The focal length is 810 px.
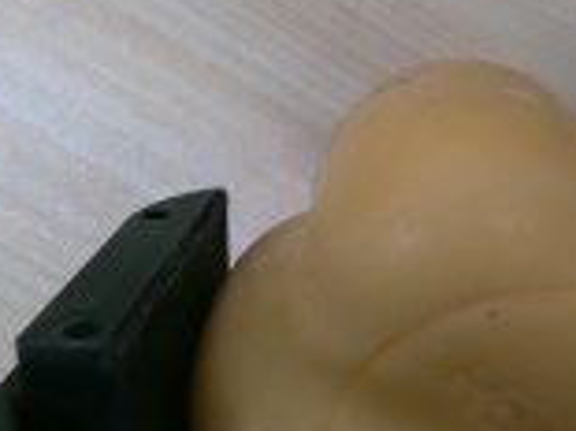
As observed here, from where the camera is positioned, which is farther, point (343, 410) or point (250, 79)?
point (250, 79)

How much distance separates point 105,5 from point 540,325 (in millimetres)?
110

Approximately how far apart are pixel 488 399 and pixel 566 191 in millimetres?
19

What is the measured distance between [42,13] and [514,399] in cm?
11.8

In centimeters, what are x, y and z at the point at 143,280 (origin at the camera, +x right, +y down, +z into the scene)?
(-1.3, 0.6, 8.0)

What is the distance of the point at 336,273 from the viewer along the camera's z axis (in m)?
0.069

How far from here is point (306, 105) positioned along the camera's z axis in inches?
5.74

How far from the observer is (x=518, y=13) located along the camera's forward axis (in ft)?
0.444

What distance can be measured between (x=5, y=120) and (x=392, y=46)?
73 millimetres

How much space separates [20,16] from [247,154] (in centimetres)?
4.8

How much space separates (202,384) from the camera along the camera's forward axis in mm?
84

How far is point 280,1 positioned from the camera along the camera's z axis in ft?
0.471

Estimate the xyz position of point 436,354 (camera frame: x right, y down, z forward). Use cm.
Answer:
(1.3, 1.2, 6.8)

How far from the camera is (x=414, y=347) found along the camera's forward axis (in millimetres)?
69

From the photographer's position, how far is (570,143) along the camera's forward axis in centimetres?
6.8

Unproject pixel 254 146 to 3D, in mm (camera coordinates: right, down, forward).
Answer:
(-6, -13, 149)

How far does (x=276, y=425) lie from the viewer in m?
0.077

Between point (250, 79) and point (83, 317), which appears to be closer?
point (83, 317)

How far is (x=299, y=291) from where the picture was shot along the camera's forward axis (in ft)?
0.246
